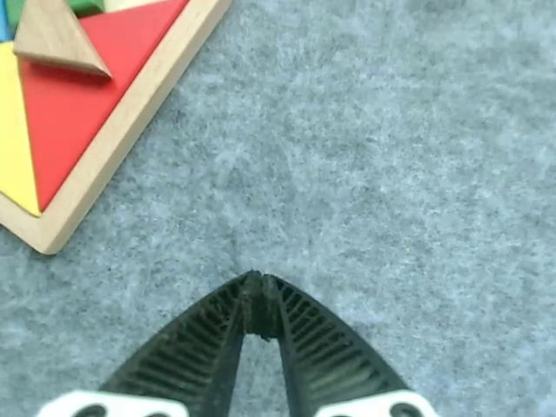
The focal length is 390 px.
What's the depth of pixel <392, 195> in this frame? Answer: 0.14 metres.
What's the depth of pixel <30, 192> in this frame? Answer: 0.14 metres.
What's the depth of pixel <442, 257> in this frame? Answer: 0.14 metres.
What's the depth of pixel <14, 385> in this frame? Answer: 0.15 metres.
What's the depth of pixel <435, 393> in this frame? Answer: 0.13 metres.
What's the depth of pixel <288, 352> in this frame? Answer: 0.09 metres.
